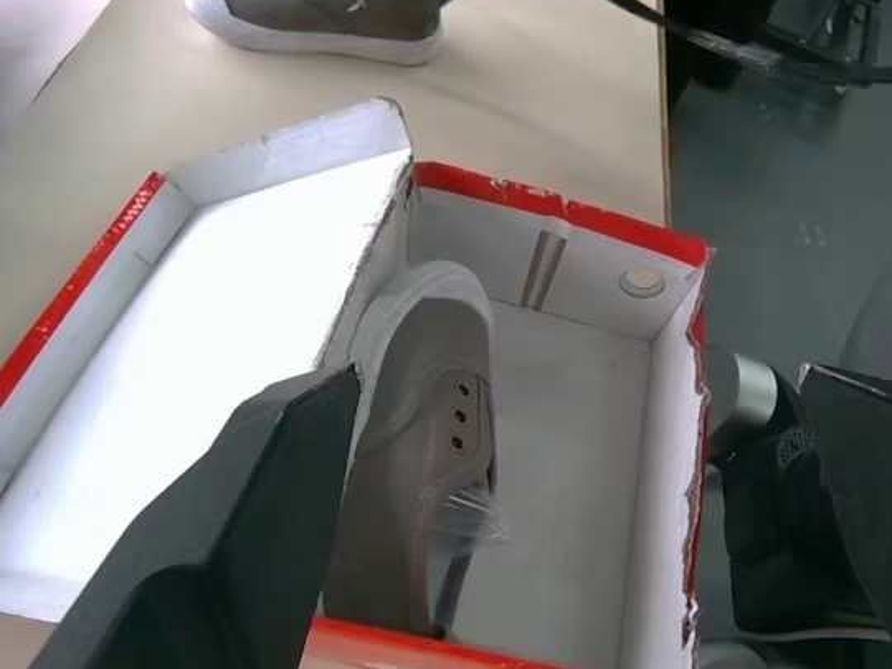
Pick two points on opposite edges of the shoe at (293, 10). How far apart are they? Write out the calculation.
Physical span ~ 14.0 cm
Endpoints: (190, 10), (438, 10)
Span in the image = 438 - 190 = 248 px
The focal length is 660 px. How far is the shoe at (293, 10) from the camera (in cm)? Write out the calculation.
Depth = focal length * physical span / span in the image = 660 * 14.0 / 248 = 37.3 cm
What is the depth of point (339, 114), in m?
0.253
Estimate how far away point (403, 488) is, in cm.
21.3
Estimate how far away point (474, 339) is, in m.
0.253
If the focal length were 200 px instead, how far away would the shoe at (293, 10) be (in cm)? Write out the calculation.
Depth = focal length * physical span / span in the image = 200 * 14.0 / 248 = 11.3 cm
